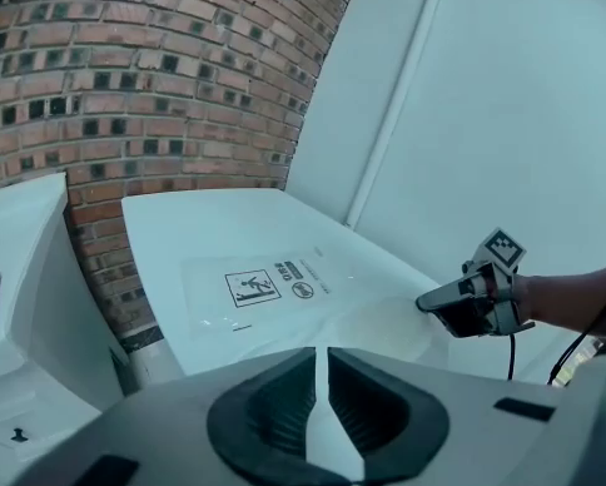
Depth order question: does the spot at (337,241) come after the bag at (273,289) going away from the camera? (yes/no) Yes.
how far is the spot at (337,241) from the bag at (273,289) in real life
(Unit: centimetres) 29.8
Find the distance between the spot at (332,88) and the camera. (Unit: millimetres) 680
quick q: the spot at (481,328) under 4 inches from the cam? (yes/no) No.
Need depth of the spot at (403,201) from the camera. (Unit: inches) 23.3
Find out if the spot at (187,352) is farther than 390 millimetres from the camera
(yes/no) No.
